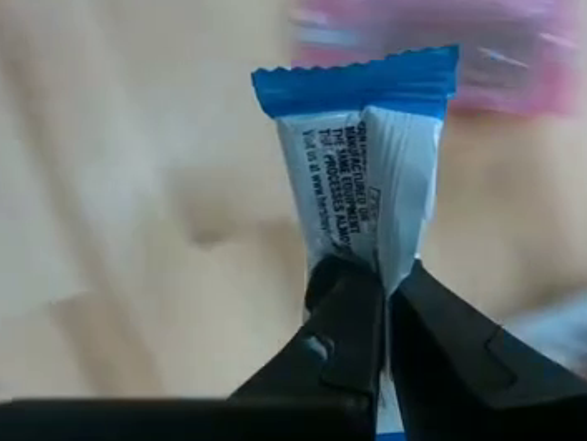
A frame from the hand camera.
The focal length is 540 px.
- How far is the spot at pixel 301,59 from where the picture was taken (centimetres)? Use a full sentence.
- In camera coordinates, the spot at pixel 301,59 has a depth of 20.7 centimeters.
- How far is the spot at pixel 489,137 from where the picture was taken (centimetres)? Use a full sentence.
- In camera coordinates, the spot at pixel 489,137 has a depth of 21.5 centimeters.
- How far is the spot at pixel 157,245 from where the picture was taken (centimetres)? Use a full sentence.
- In camera coordinates, the spot at pixel 157,245 has a depth of 21.3 centimeters.
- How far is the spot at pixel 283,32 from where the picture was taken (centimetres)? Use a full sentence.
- In camera coordinates, the spot at pixel 283,32 has a depth of 20.6 centimeters.
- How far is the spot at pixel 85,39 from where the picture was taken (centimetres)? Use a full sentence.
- In camera coordinates, the spot at pixel 85,39 has a depth of 20.3 centimeters.
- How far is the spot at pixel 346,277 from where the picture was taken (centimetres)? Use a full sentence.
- In camera coordinates, the spot at pixel 346,277 has a depth of 9.4 centimeters.
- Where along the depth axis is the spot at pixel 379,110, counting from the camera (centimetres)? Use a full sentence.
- From where the picture was taken, the spot at pixel 379,110 is about 8.8 centimeters away.
